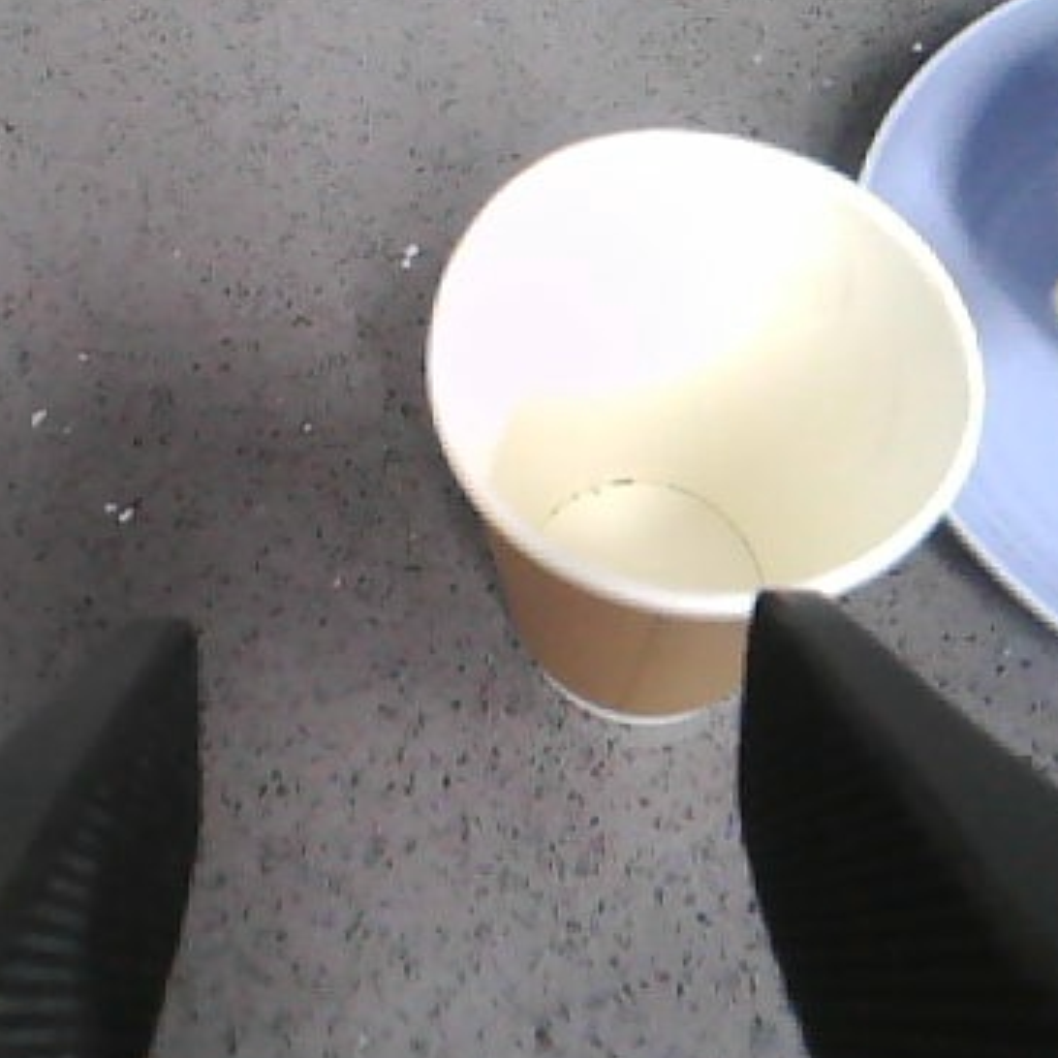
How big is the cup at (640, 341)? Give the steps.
True size ≈ 8.8 cm
Endpoints: (510, 180), (843, 592)
Size in pixels = √((843 − 510)² + (592 − 180)²) = 530 px
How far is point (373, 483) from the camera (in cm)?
36.1
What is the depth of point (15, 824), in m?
0.084
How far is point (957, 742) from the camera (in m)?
0.093
